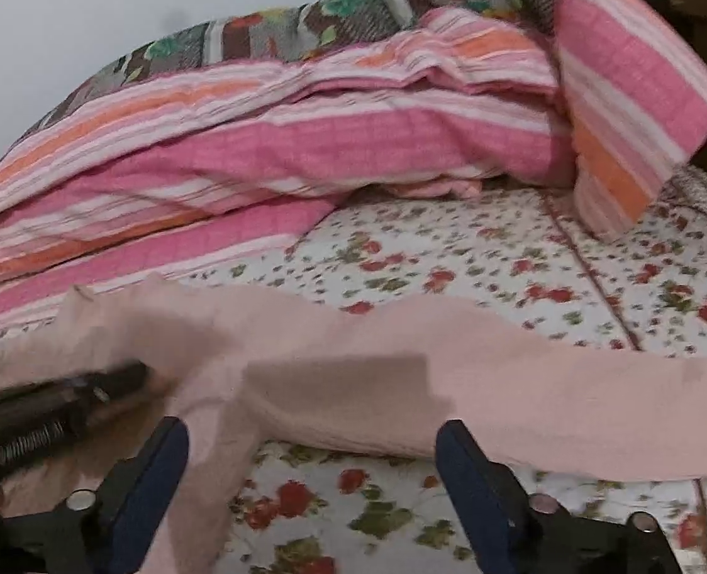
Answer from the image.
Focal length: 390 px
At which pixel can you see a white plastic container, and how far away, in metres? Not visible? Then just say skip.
skip

The surface at 485,537 — depth? [metres] A rough figure will do.
0.07 m or so.

How far is the surface at 373,512 from the surface at 462,368? [metres] A rough figure will do.
About 0.09 m, straight-line.

closest to cam between the surface at 117,420 and the sheet at 430,271? Not visible? Then just say skip.
I'd say the surface at 117,420.

